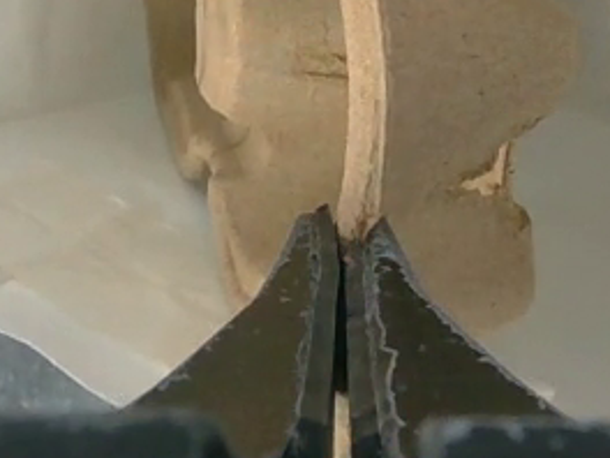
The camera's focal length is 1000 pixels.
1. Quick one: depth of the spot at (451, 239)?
Roughly 16.5 centimetres
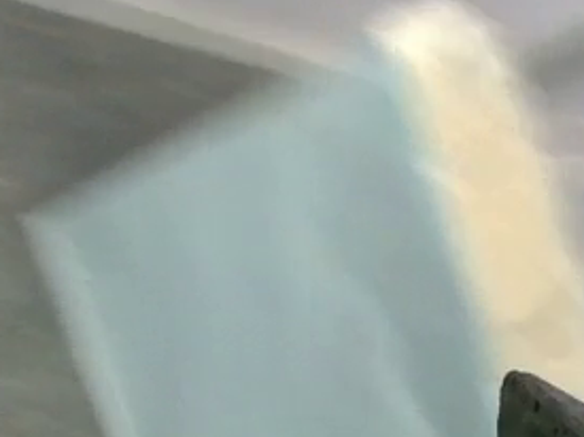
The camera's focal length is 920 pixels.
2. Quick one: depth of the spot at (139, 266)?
Roughly 51.1 centimetres
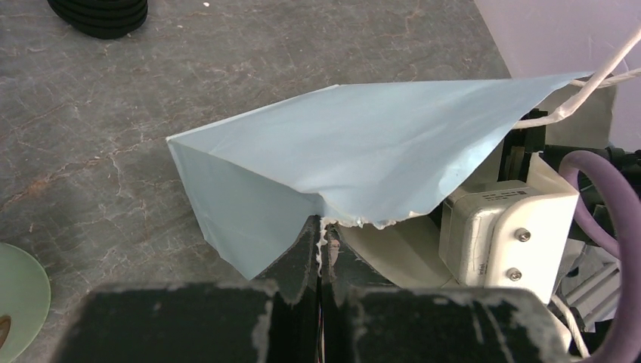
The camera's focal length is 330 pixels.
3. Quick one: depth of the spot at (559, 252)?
Roughly 13.5 centimetres
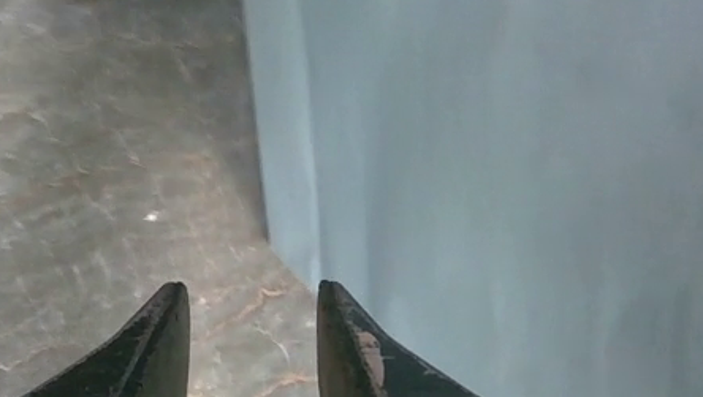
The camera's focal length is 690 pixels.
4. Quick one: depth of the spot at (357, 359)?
Roughly 9.8 centimetres
